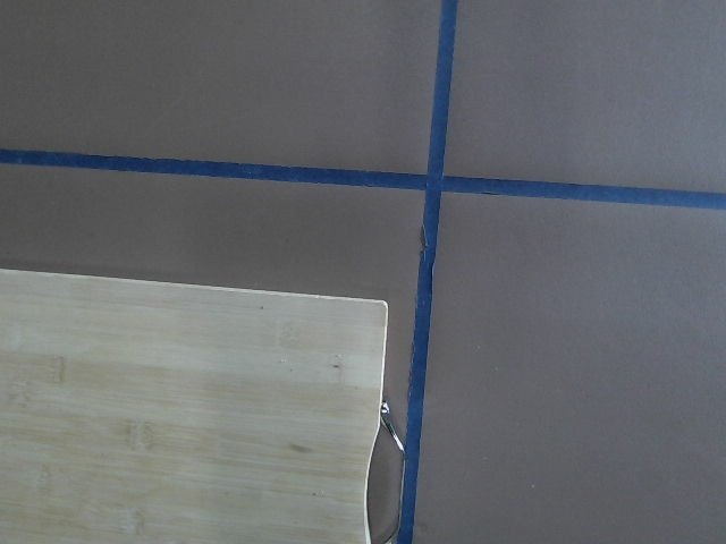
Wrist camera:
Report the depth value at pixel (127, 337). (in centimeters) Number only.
34.9
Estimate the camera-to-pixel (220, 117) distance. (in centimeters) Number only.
35.6
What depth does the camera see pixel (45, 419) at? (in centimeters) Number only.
35.3
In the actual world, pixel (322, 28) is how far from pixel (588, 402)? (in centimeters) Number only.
30.1
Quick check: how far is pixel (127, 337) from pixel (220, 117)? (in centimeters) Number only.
16.0
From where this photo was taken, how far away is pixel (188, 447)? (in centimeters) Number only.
34.6
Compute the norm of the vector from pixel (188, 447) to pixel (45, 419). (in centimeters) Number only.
10.1
